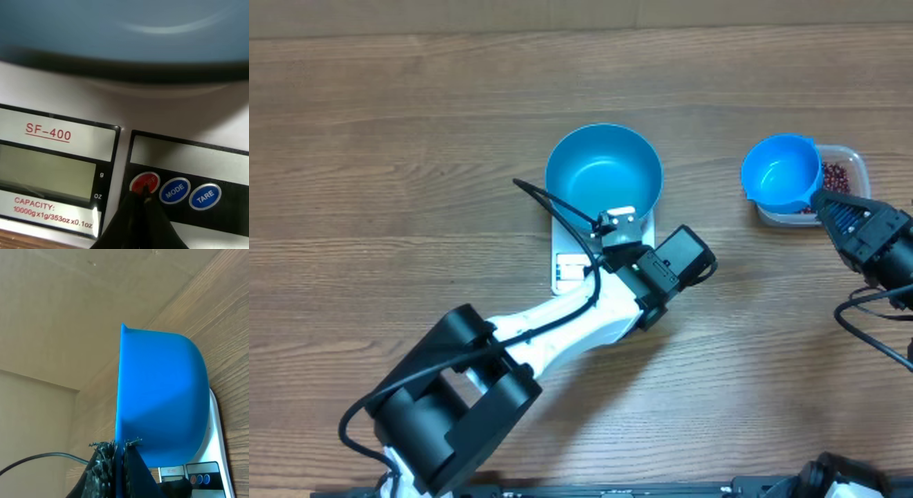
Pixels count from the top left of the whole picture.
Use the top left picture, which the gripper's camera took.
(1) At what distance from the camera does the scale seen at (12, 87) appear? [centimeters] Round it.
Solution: 11 cm
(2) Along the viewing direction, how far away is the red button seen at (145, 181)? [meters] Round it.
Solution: 0.10 m
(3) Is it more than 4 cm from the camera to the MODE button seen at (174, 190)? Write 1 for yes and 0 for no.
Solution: 1
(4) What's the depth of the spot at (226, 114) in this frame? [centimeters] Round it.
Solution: 10 cm
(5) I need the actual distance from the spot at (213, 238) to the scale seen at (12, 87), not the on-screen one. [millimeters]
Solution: 120 mm
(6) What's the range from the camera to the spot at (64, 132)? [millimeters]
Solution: 110 mm
